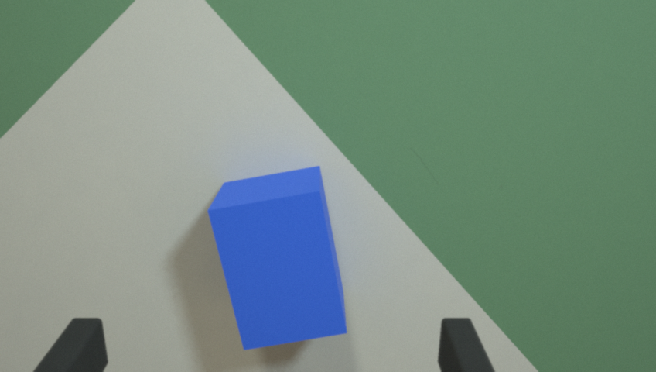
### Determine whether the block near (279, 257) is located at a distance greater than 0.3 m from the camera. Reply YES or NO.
NO

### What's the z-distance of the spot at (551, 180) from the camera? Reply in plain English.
I'd say 0.242 m.

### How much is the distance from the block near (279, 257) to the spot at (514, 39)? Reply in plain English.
I'd say 0.131 m.

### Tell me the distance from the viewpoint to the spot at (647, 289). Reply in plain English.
About 0.259 m from the camera.

